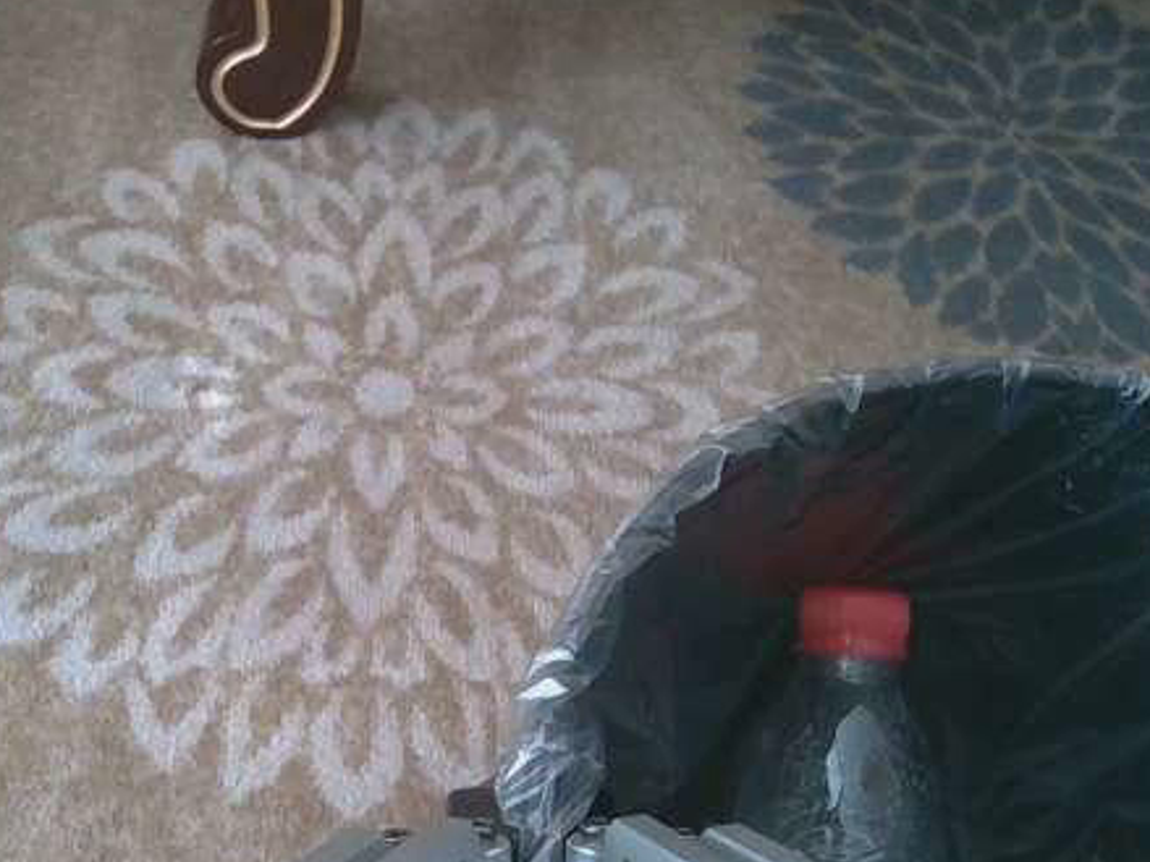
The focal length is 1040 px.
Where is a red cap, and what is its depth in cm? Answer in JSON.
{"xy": [855, 622], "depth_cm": 24.1}
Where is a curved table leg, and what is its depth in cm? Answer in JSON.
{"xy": [281, 30], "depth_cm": 56.2}
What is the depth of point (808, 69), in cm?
70.0
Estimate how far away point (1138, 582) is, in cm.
23.3
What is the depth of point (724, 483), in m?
0.202
